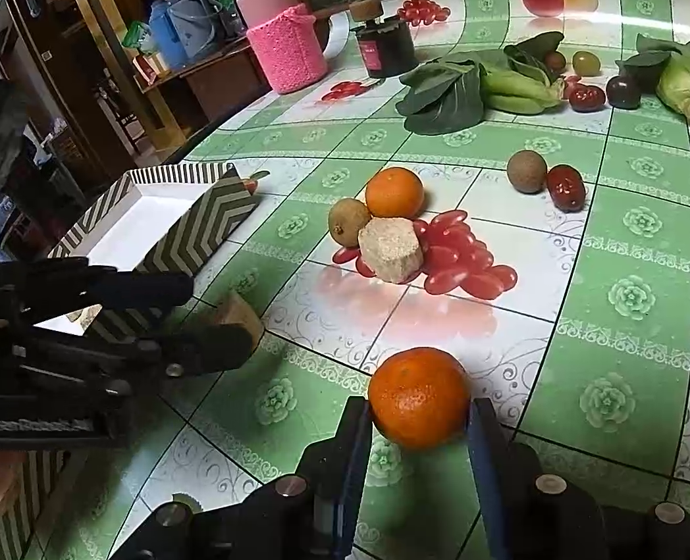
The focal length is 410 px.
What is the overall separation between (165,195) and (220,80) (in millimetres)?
1351

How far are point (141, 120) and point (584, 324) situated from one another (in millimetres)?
2597

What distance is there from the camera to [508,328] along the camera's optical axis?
14.9cm

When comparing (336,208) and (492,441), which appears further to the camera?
(336,208)

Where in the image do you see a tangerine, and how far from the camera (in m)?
(420, 397), 0.107 m

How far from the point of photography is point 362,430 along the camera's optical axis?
0.101 metres

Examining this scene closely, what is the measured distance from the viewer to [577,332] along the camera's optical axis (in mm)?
135

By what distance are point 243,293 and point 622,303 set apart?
191 millimetres

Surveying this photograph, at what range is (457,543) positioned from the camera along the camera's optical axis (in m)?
0.104

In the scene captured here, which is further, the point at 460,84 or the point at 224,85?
the point at 224,85

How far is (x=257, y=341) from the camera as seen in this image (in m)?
0.194

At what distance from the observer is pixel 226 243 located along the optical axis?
27.0cm

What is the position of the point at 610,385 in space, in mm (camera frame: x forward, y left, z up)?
(117, -92, -37)

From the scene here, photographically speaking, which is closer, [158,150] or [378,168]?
[378,168]

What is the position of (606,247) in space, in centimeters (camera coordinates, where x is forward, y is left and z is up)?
(15.5, -11.6, 1.7)

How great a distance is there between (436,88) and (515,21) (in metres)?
0.226

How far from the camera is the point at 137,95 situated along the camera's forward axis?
6.299ft

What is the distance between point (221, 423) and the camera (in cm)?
17.0
